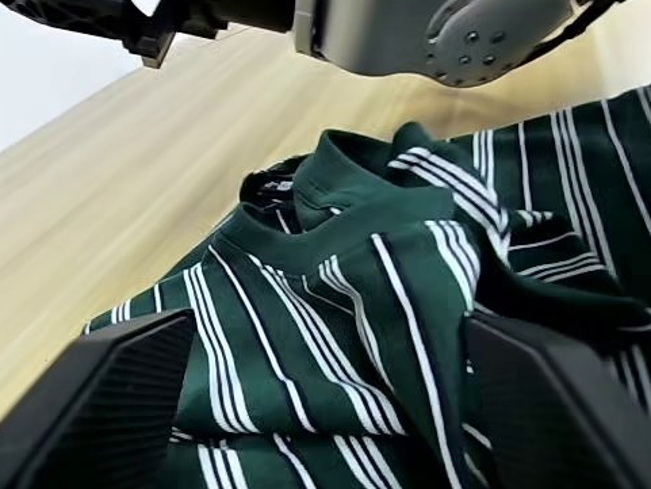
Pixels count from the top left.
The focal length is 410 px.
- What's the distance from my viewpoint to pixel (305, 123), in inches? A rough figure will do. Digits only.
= 14
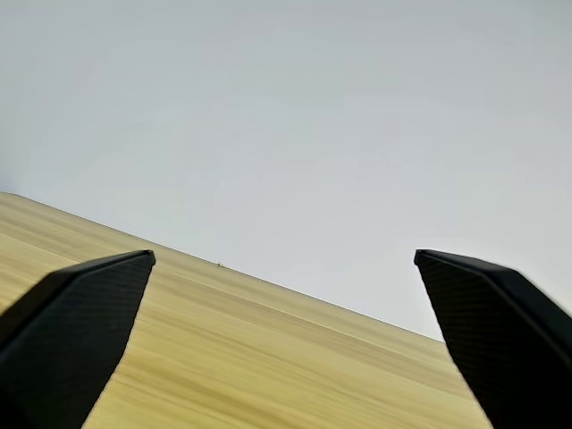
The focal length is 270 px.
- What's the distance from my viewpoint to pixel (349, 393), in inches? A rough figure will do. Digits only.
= 13
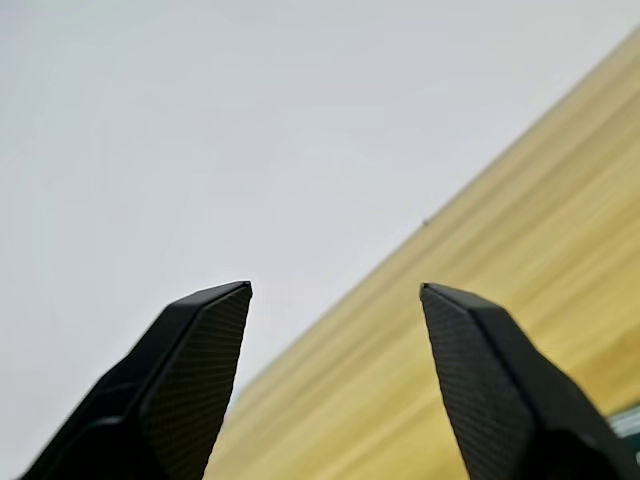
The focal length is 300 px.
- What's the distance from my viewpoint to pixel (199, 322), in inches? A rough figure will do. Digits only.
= 3
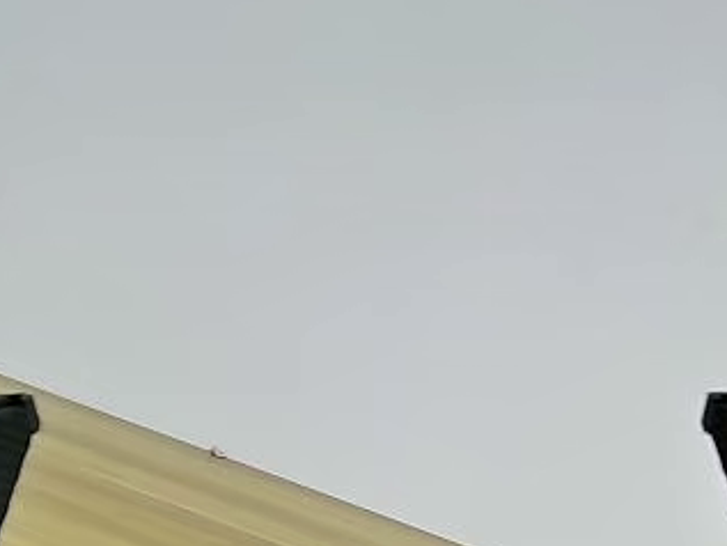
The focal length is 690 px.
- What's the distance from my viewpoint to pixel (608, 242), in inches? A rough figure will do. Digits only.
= 28
